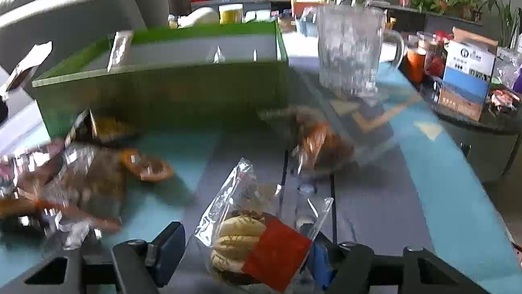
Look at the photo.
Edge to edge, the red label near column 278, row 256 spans 1.9 cm.
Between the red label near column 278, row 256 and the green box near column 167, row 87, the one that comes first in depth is the red label.
